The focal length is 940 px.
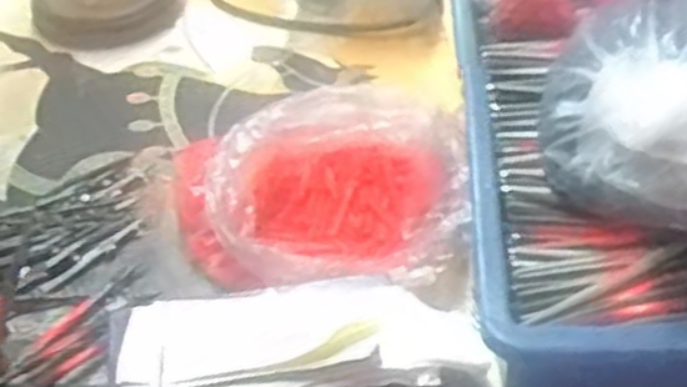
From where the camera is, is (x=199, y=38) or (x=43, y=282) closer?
(x=43, y=282)

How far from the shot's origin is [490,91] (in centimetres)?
60.0

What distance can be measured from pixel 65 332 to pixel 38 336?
18 mm

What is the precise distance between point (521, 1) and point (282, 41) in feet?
0.64

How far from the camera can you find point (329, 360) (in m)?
0.45

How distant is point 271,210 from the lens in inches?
22.64

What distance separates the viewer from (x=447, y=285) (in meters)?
0.53

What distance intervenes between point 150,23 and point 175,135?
11.9cm

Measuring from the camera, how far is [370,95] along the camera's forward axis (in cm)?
54.9

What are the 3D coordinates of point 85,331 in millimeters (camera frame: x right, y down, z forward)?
(-144, 77, 535)

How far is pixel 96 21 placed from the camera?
74.4cm

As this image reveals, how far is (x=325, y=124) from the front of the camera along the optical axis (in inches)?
21.35

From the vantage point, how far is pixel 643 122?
1.488ft

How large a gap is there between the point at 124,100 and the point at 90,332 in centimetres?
21.3

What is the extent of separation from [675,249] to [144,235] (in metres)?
0.32

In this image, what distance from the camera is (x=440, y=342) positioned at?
0.48 meters

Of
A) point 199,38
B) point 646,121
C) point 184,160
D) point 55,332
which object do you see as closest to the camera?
point 646,121

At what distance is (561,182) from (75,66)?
400 millimetres

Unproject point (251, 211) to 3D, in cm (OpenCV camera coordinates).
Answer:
(-5.3, 1.0, 54.4)

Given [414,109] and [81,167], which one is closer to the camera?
[414,109]

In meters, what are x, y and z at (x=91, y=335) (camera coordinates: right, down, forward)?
(-0.140, 0.079, 0.533)

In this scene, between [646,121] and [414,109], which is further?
[414,109]

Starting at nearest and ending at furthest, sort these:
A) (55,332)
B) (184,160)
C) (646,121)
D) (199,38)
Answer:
(646,121), (55,332), (184,160), (199,38)
